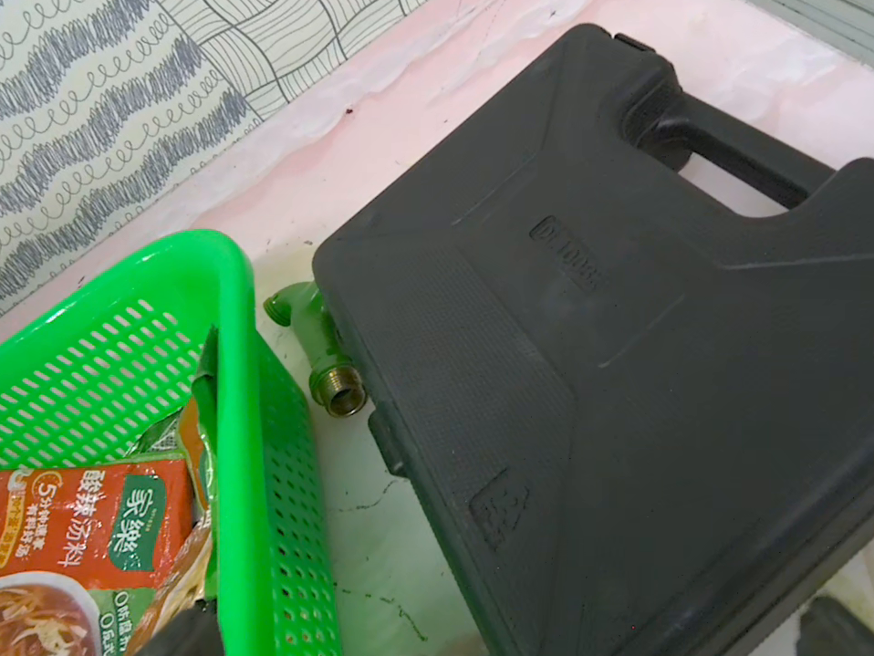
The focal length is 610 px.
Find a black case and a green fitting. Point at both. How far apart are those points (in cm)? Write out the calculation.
Black case: at (675, 390), depth ≈ 18.5 cm
Green fitting: at (298, 302), depth ≈ 35.7 cm
Difference across the image ≈ 17.1 cm
Depth difference = 35.7 − 18.5 = 17.2 cm
Total distance = √(difference across the image² + depth difference²) = √(17.1² + 17.2²) = 24.3 cm
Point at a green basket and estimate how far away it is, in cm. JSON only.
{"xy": [61, 397], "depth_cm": 32.5}
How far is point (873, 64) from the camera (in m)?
0.303
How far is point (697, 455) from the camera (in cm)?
17.2
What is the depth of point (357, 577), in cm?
26.6
